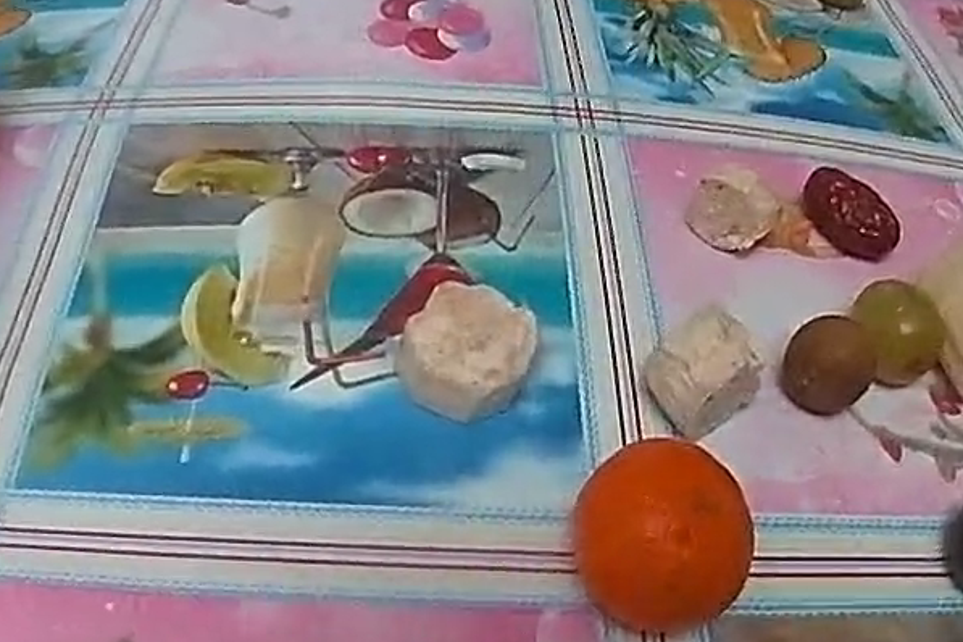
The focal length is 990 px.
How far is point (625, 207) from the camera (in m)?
0.255
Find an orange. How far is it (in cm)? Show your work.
Pixel: (663, 534)
Opposite edges: (637, 440), (685, 631)
Apparent size = √((685 - 637)² + (631 - 440)²) = 197 px
Physical size ≈ 3.6 cm
Distance from the camera = focal length × physical size / apparent size = 990 × 3.6 / 197 = 18.1 cm
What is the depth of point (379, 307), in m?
0.233
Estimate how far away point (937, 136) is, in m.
0.290
